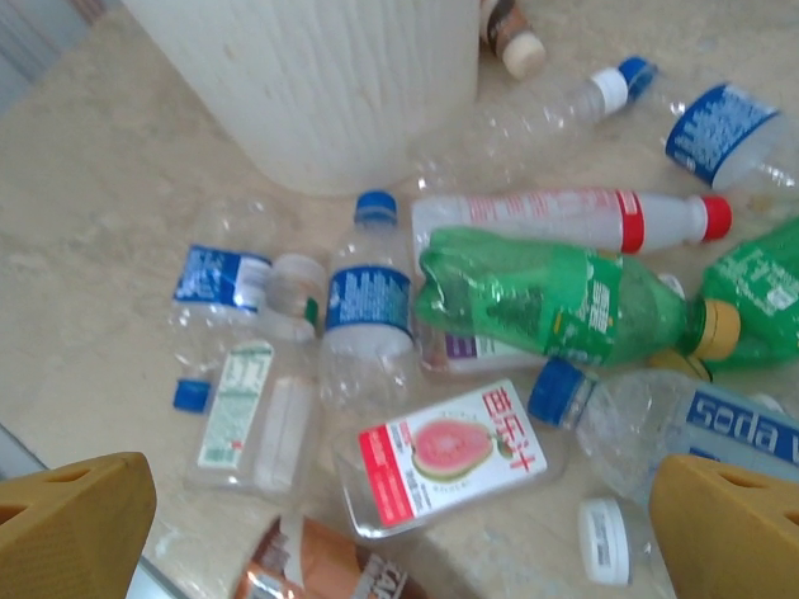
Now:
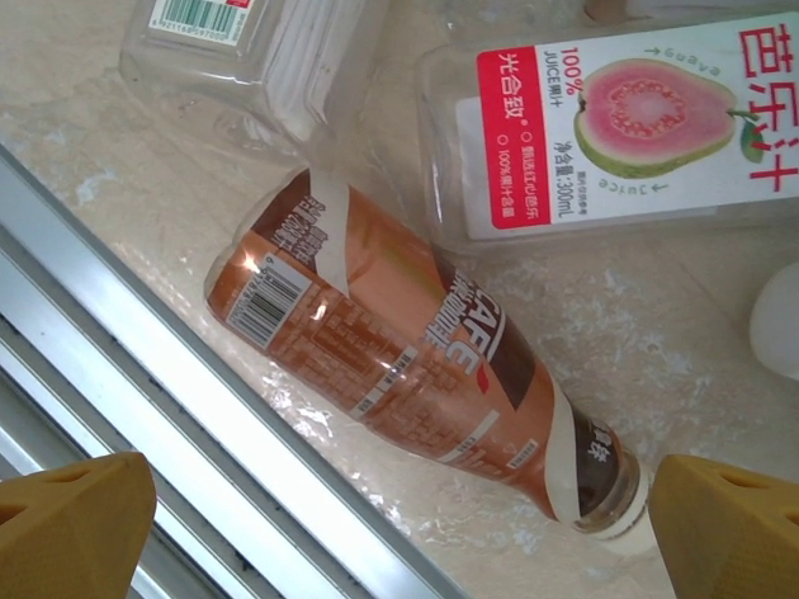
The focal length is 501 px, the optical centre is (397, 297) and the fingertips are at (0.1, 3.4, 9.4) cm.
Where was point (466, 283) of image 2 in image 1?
[376, 563]
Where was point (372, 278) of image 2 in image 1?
[317, 573]
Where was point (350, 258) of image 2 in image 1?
[303, 564]
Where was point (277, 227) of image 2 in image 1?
[263, 556]
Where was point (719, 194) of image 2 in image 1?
[499, 480]
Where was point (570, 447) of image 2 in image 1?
out of view
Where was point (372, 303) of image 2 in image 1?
[318, 588]
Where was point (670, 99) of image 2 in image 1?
[456, 437]
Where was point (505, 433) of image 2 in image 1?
out of view
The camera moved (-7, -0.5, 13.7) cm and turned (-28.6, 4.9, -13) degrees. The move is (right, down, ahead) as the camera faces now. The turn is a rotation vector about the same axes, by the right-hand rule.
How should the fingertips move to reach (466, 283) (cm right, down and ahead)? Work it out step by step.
Match in image 1: (376, 563)
Lens distortion: small
Without the rotation = (376, 563) rotated by (28.6, -4.9, 13) degrees = (311, 280)
Disparity in x = 311 - 466 = -155 px
Pixels from centre = 311 - 397 = -86 px
Depth = (focal length * move right - pixels from centre * move ahead) / disparity = (501 * (-7) - (-86) * 13.7) / (-155) = (-3507 - (-1178.2)) / (-155) = -2328.8 / (-155) = 15.0 cm
Right of the camera = (x - centre x) * depth / focal length = (466 - 397) * 15.0 / 501 = 2.1 cm
Down from the camera = (y - centre y) * depth / focal length = (283 - 297) * 15.0 / 501 = -0.4 cm
Offset = (right, down, depth) - fingertips = (2.1, -0.4, 15.0) - (0.1, 3.4, 9.4) = (2.0, -3.8, 5.6) cm
Is that point where the fingertips would close? no
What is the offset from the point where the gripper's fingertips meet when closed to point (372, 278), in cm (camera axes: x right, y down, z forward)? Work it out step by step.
Match in image 1: (317, 573)
Lens distortion: small
Without the rotation = (317, 573) rotated by (28.6, -4.9, 13) degrees = (256, 277)
Disparity in x = 256 - 372 = -116 px
Pixels from centre = 256 - 397 = -141 px
Depth = (focal length * move right - pixels from centre * move ahead) / disparity = (501 * (-7) - (-141) * 13.7) / (-116) = (-3507 - (-1931.7)) / (-116) = -1575.3 / (-116) = 13.6 cm
Right of the camera = (x - centre x) * depth / focal length = (372 - 397) * 13.6 / 501 = -0.7 cm
Down from the camera = (y - centre y) * depth / focal length = (278 - 297) * 13.6 / 501 = -0.5 cm
Offset = (right, down, depth) - fingertips = (-0.7, -0.5, 13.6) - (0.1, 3.4, 9.4) = (-0.8, -3.9, 4.2) cm
Is that point where the fingertips would close? no
